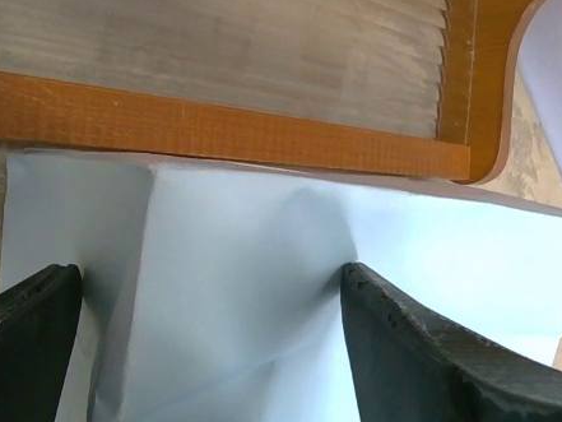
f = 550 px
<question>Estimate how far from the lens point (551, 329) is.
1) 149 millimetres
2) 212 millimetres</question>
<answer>2</answer>
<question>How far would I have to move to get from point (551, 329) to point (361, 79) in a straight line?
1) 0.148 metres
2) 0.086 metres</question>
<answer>1</answer>
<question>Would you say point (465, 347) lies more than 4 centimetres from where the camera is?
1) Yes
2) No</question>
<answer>1</answer>
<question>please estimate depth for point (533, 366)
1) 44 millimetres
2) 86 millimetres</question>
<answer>2</answer>
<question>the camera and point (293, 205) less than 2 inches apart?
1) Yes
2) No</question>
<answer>2</answer>
